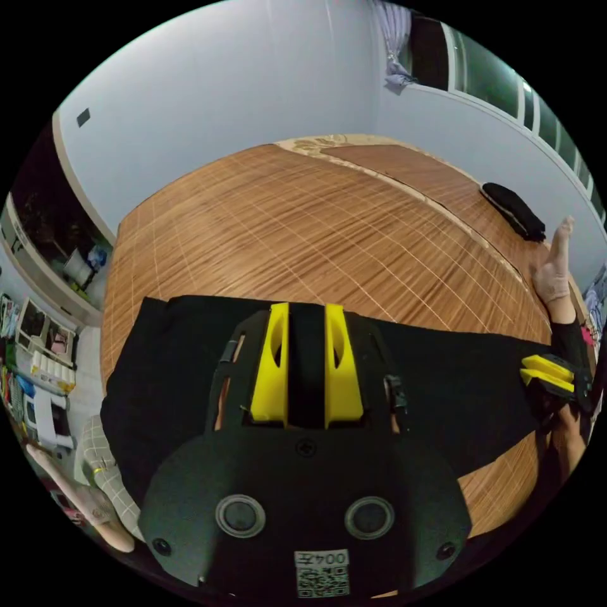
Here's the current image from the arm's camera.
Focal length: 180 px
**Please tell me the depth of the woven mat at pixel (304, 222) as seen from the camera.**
About 0.379 metres.

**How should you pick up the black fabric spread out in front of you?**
Pinch it gently by an edge or corner and lift slowly so it doesn't bunch up or snag.

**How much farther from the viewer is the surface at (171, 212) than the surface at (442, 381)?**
About 0.295 metres.

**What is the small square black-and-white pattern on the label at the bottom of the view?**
It is a QR code.

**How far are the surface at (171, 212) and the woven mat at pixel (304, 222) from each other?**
About 0.532 metres.

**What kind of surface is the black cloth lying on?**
It is lying on a brown, striped mat with a pattern of pale lines.

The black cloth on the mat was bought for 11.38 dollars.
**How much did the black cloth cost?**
The black cloth cost 11.38 dollars.

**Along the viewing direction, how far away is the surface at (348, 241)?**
About 0.340 metres.

